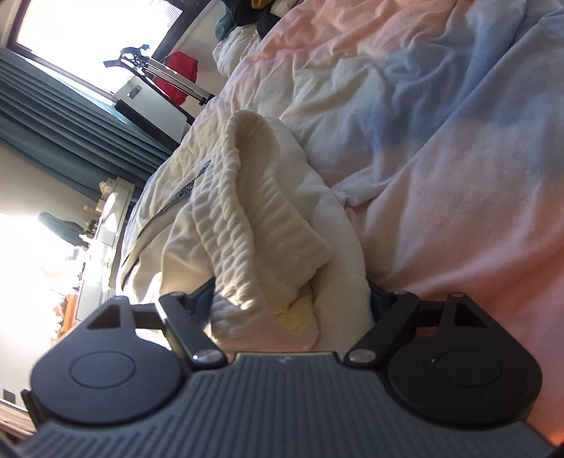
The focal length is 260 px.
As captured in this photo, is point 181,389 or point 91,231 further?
point 91,231

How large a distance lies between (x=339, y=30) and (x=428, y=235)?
31.4 centimetres

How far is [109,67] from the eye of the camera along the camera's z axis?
950mm

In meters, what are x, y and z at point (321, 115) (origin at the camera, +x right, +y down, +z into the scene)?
(0.035, -0.106, 0.256)

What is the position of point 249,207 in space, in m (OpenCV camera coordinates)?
(-0.018, -0.005, 0.127)

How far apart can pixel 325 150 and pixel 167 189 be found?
41.9 cm

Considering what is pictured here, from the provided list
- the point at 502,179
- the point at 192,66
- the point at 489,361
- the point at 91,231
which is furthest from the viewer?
the point at 91,231

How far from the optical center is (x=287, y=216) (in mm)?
122

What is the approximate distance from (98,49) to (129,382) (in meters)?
2.050

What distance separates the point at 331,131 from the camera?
0.235m

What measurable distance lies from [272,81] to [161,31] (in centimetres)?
154.3

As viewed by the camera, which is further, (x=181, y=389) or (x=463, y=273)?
(x=463, y=273)

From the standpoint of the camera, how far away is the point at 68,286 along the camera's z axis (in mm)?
1118

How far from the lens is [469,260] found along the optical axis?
0.351 ft

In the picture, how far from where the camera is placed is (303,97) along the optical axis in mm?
285

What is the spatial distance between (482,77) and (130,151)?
1.940 meters

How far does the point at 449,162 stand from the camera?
134 mm

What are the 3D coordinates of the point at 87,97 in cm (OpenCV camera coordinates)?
(-129.3, -78.5, 120.4)

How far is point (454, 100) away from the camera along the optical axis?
15.0 cm

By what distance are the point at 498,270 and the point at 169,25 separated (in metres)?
1.880

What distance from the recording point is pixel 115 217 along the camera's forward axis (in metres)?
1.467

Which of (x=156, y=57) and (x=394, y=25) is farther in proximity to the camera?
(x=156, y=57)

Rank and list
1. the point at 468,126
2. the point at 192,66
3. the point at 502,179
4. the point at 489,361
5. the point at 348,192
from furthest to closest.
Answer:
the point at 192,66 → the point at 348,192 → the point at 468,126 → the point at 502,179 → the point at 489,361
